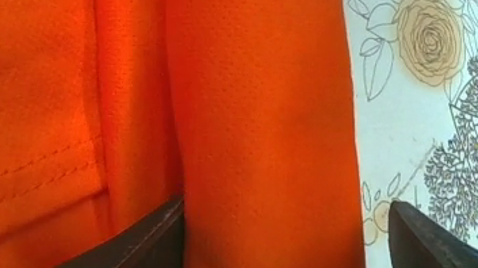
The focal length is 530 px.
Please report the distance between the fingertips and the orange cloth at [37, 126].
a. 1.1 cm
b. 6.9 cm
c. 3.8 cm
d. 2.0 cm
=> b
